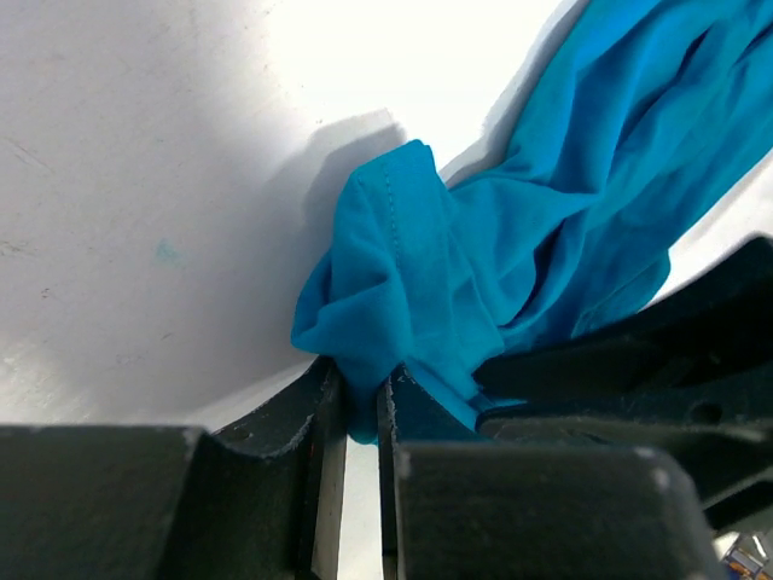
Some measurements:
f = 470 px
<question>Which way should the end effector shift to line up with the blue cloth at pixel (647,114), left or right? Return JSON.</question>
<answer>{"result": "right"}</answer>
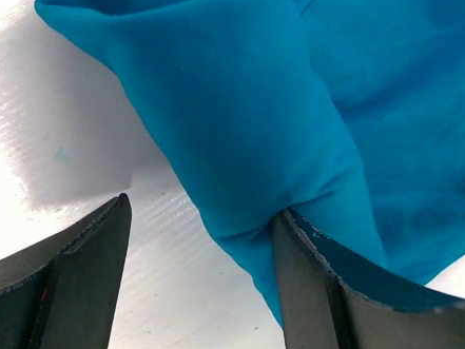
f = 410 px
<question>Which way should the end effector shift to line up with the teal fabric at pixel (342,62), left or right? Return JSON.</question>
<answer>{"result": "right"}</answer>
